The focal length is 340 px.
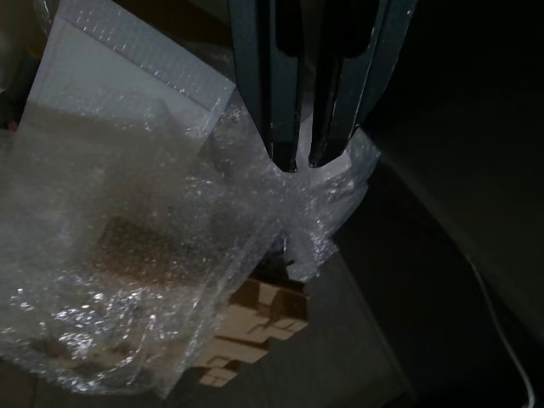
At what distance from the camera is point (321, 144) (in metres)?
0.093

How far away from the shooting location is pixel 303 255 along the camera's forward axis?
616mm

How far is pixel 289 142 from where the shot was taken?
0.084 metres

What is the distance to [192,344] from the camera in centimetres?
42.1

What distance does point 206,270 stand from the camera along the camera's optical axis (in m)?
0.408

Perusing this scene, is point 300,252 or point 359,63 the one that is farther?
point 300,252

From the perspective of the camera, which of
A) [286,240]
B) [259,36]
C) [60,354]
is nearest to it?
[259,36]

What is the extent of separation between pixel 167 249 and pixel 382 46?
0.369 metres

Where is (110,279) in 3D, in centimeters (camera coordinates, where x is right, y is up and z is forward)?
(-17.7, -7.4, 36.2)

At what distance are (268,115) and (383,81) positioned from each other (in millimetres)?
26

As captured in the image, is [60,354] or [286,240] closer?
[60,354]

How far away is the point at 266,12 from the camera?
0.062m

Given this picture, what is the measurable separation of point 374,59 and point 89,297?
38.6 centimetres

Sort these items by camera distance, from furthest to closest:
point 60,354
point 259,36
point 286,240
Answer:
point 286,240 > point 60,354 > point 259,36

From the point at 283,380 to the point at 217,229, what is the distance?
0.586 m

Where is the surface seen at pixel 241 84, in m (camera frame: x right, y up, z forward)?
(-0.007, 0.029, 0.076)

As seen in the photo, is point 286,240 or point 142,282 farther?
point 286,240

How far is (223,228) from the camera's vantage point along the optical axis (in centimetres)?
42.5

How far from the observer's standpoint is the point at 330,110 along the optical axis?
0.257 feet

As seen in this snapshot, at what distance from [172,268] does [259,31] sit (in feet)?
1.183

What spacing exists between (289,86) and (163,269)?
1.164 feet

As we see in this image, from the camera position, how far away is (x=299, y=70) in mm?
67

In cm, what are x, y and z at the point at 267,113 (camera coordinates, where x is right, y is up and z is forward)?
(-0.1, 2.2, 7.7)
